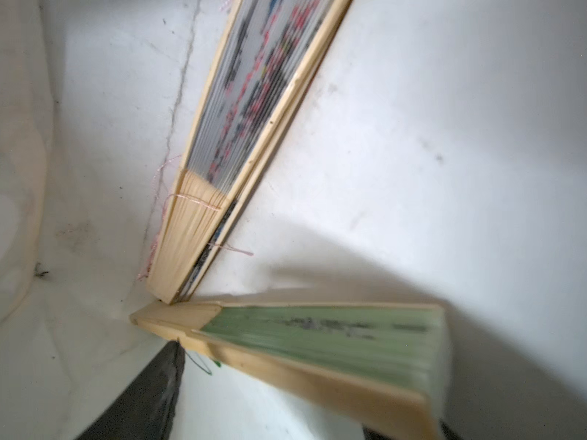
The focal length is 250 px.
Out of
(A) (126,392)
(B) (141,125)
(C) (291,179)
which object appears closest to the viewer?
(A) (126,392)

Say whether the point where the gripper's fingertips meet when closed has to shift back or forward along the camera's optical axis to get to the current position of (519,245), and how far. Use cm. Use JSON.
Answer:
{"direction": "back", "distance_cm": 2.6}

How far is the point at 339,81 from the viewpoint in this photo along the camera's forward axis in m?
0.081

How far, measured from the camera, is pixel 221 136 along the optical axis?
0.102 meters

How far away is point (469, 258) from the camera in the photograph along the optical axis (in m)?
0.075

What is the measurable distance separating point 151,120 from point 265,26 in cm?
7.0

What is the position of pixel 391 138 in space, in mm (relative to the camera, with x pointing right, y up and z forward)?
(29, 23, 76)

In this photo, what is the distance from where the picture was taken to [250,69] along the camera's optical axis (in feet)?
0.295

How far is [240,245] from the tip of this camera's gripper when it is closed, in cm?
4.8

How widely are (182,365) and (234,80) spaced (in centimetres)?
10.4

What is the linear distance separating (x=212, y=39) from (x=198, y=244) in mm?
87

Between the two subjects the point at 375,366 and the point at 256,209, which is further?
the point at 256,209

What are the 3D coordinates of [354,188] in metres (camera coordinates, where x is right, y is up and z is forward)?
(0.020, 0.010, 0.084)

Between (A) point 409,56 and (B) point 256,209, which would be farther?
(B) point 256,209

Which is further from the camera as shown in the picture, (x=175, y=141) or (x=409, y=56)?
(x=175, y=141)

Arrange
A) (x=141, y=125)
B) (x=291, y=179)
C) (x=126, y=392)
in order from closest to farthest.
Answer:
1. (x=126, y=392)
2. (x=291, y=179)
3. (x=141, y=125)

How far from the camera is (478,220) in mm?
71

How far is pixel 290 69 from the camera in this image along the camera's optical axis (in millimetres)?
84

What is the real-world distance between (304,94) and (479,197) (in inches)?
2.35

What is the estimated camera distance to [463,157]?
0.070m

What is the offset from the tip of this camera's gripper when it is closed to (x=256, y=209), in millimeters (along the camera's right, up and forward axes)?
(-8, 54, 13)

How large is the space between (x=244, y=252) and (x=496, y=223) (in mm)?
92

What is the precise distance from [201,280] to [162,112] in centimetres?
8.5

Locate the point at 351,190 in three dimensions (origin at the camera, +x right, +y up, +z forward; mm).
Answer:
(19, 9, 85)

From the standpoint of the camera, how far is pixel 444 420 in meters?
0.098

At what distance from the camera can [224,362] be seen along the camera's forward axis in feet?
0.278

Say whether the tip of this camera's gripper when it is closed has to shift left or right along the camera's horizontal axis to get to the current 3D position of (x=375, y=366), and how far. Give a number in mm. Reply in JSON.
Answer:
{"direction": "right", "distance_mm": 30}
